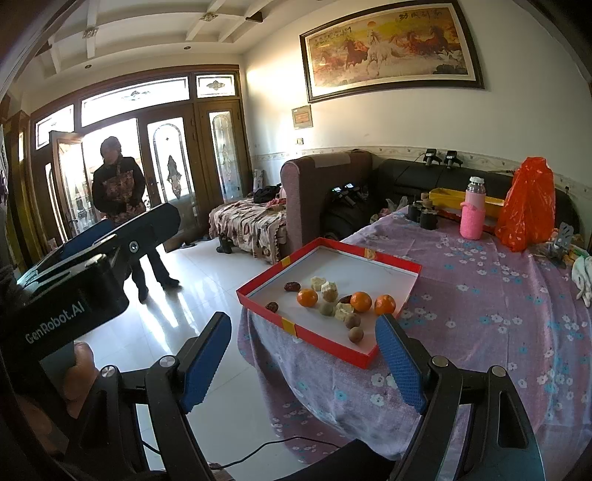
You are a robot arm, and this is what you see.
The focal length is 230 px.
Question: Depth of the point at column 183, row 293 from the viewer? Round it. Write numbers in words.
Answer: one hundred eighty-one centimetres

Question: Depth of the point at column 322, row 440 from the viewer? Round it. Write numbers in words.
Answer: fifty-eight centimetres

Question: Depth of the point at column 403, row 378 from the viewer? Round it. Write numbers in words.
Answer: eight centimetres

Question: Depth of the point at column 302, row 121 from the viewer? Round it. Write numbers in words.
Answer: two hundred forty-nine centimetres

